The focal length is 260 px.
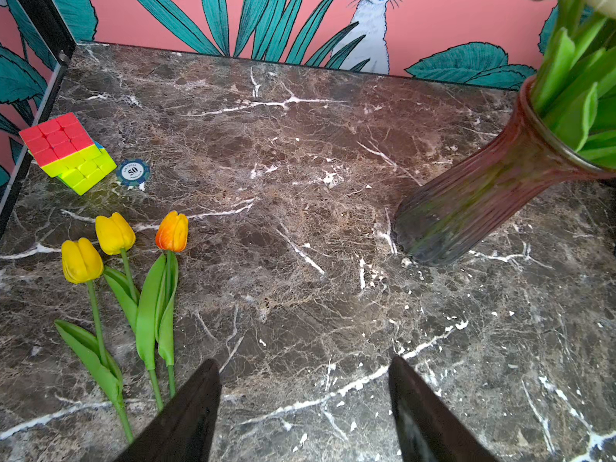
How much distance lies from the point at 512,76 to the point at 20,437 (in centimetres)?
99.3

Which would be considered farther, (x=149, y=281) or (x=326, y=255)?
(x=326, y=255)

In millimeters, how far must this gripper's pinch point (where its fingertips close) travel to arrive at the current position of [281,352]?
217

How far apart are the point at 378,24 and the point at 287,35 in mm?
174

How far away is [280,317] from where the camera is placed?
12.24 inches

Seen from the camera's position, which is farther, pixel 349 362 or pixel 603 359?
pixel 603 359

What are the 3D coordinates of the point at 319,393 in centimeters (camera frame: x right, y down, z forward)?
(1.2, 16.6, 28.8)

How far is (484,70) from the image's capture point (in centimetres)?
60.2

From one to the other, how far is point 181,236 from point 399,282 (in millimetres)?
285

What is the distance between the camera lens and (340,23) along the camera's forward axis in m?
0.47

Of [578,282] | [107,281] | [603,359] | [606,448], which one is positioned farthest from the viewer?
[578,282]

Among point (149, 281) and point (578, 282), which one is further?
point (578, 282)

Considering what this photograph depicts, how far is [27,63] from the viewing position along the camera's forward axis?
37.5 cm

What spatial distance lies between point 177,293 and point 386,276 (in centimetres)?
26.6

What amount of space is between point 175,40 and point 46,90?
0.22 metres

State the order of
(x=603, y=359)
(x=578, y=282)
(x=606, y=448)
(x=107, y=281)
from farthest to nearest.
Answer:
(x=578, y=282), (x=603, y=359), (x=606, y=448), (x=107, y=281)

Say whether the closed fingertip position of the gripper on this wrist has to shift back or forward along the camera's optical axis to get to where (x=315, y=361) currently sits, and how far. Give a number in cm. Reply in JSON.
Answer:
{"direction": "forward", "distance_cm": 20.3}

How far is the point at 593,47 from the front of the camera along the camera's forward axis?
165 mm

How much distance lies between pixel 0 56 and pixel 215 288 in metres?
0.42

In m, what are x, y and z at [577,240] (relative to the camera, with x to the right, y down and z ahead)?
(0.466, 0.015, 0.460)

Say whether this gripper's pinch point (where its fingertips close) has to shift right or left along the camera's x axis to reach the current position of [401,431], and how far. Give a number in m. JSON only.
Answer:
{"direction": "right", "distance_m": 0.033}

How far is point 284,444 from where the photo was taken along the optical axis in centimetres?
26.5

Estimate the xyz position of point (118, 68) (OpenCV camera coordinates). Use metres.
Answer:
(-0.307, -0.245, 0.404)

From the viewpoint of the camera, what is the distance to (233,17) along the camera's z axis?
0.44 m

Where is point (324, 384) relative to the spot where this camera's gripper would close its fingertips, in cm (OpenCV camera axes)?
(2.0, 11.1, 19.6)

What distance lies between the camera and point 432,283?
37.0 cm

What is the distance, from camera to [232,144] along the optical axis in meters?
0.39
